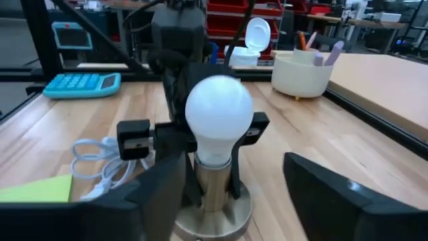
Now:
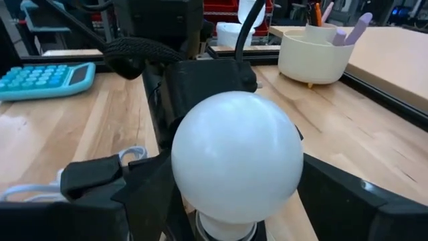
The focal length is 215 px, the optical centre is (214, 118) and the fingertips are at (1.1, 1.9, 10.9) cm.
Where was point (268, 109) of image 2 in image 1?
[240, 86]
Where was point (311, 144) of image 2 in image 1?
[288, 139]
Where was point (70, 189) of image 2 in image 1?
[122, 132]
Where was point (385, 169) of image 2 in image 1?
[344, 158]
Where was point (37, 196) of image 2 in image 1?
[87, 154]
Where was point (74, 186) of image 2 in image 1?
[124, 131]
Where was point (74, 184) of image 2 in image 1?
[124, 130]
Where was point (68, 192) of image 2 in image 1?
[120, 135]
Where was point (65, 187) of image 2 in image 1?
[118, 132]
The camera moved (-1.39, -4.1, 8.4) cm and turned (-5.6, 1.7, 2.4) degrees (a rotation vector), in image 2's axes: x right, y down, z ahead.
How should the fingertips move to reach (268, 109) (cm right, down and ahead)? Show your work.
Match in image 1: (240, 86)
Lens distortion: small
Without the rotation = (240, 86) rotated by (5.6, -1.7, -2.4) degrees = (232, 63)
Shift in y = 63 - 109 = -46 px
Pixels from centre = 63 - 118 = -55 px
Depth = (focal length × move down - pixels from centre × move ahead) / shift = (215 × (-4.1) - (-55) × 8.4) / (-46) = (-881.5 - (-462)) / (-46) = -419.5 / (-46) = 9.1 cm
Right of the camera = (x - centre x) × depth / focal length = (268 - 214) × 9.1 / 215 = 2.3 cm
Down from the camera = (y - centre y) × depth / focal length = (109 - 118) × 9.1 / 215 = -0.4 cm
Offset = (right, down, depth) - fingertips = (2.3, -0.4, 9.1) - (1.1, 1.9, 10.9) = (1.2, -2.3, -1.8) cm
Between the fingers? no
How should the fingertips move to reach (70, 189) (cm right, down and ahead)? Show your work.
Match in image 1: (122, 132)
Lens distortion: small
Without the rotation = (122, 132) rotated by (5.6, -1.7, -2.4) degrees = (115, 115)
Shift in y = 115 - 189 = -74 px
Pixels from centre = 115 - 118 = -3 px
Depth = (focal length × move down - pixels from centre × move ahead) / shift = (215 × (-4.1) - (-3) × 8.4) / (-74) = (-881.5 - (-25.2)) / (-74) = -856.3 / (-74) = 11.6 cm
Right of the camera = (x - centre x) × depth / focal length = (70 - 214) × 11.6 / 215 = -7.8 cm
Down from the camera = (y - centre y) × depth / focal length = (189 - 118) × 11.6 / 215 = 3.8 cm
Offset = (right, down, depth) - fingertips = (-7.8, 3.8, 11.6) - (1.1, 1.9, 10.9) = (-8.9, 1.9, 0.7) cm
Between the fingers? no
